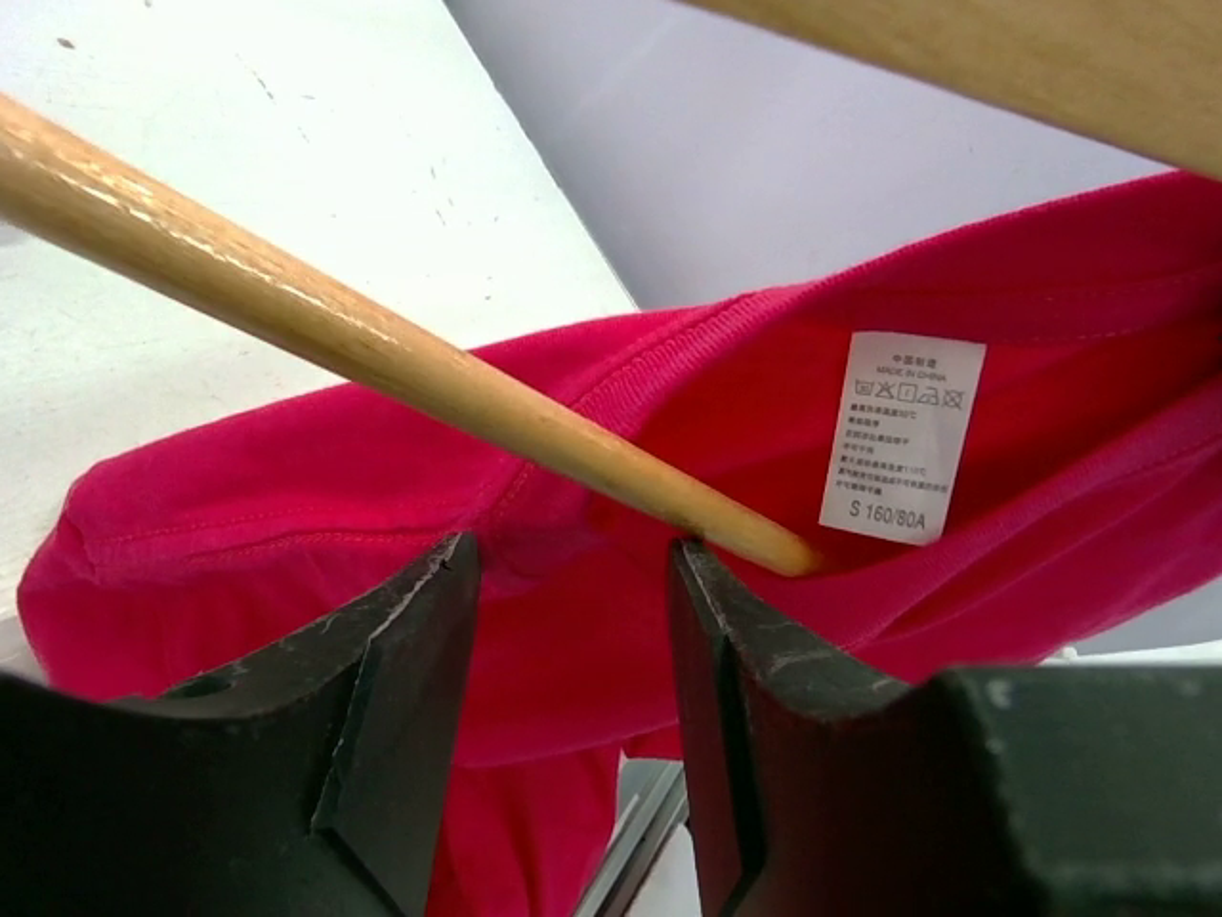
[request] From the camera, how far is the small white label @ 909,386 in cm? Leave out the unit.
[reply] 16
[request] Edge to edge, how wide is the small white label @ 909,386 in cm? Leave out the unit.
[reply] 3
[request] How long is the small white label @ 909,386 from one end to the other in cm? Leave out the unit.
[reply] 4
